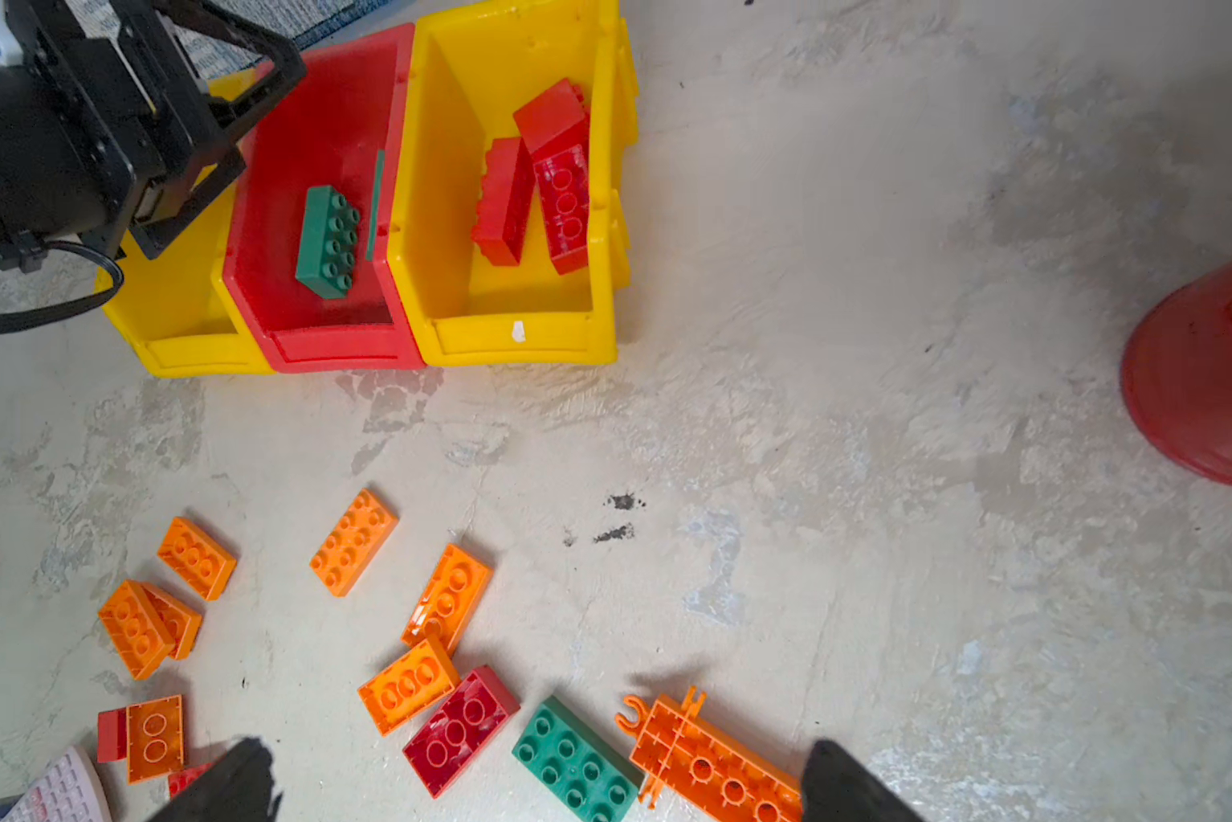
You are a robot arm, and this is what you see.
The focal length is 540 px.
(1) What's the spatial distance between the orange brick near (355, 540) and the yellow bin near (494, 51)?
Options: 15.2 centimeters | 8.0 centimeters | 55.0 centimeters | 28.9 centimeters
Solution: 28.9 centimeters
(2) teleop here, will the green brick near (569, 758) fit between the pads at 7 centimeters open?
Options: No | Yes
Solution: Yes
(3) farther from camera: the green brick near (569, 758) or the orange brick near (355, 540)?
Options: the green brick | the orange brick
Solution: the orange brick
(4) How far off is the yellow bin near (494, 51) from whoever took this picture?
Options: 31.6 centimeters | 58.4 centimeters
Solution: 31.6 centimeters
